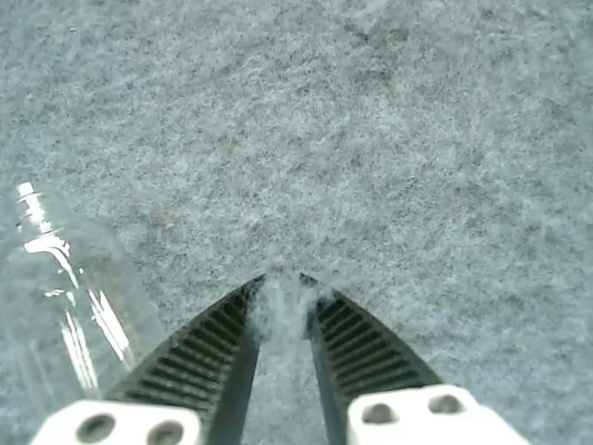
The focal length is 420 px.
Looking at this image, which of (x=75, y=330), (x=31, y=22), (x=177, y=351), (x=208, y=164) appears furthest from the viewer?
(x=31, y=22)

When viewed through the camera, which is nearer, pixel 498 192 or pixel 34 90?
pixel 498 192

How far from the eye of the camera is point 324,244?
164 mm

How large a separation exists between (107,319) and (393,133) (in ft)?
0.437

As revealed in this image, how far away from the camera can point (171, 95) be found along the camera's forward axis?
7.31 inches

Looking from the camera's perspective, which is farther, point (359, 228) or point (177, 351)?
point (359, 228)

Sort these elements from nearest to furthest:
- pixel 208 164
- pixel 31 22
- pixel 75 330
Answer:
pixel 75 330, pixel 208 164, pixel 31 22

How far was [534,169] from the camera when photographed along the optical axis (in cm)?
16.9

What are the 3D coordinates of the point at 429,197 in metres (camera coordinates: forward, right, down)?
(0.168, 0.053, -0.009)

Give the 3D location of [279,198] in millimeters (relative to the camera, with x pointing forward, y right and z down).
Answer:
(171, -7, -9)

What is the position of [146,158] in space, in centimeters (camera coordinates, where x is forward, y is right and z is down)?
(17.8, -6.4, -2.6)

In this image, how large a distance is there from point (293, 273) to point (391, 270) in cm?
3.8

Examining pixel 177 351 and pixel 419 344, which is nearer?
pixel 177 351

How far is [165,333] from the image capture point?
0.506 ft

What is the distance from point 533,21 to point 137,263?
7.89 inches

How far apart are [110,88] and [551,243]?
0.195 m

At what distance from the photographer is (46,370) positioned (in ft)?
0.501

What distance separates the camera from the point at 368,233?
0.541 feet

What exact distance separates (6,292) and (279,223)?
0.364ft

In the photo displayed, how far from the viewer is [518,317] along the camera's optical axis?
0.505ft

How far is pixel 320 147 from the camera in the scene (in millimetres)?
176

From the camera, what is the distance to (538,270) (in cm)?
15.8

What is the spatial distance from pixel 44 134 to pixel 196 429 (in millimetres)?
163
